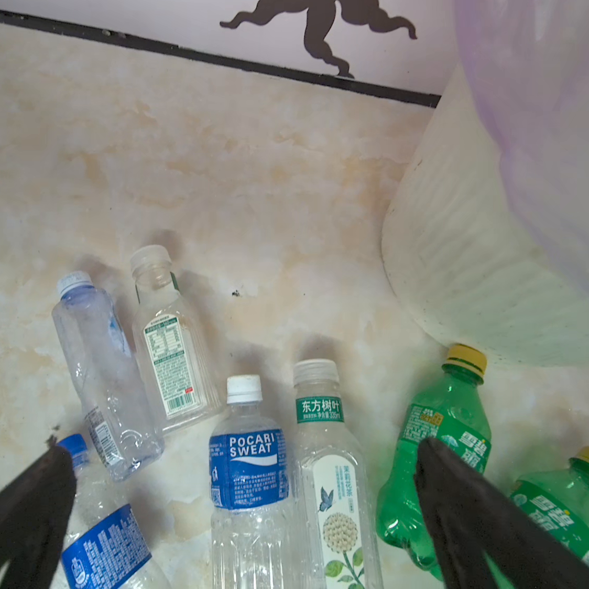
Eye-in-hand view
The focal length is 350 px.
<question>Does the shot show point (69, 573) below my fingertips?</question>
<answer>Yes</answer>
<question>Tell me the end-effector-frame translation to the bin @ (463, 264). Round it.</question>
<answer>Right by 6 inches, down by 1 inch, forward by 6 inches</answer>
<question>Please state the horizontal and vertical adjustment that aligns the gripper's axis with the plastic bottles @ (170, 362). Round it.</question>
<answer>Left by 2 inches, down by 5 inches</answer>
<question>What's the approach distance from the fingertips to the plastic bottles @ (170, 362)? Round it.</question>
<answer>7 inches</answer>
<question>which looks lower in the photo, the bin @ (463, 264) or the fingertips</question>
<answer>The fingertips</answer>
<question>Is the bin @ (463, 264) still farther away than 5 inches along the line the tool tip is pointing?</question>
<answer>Yes</answer>
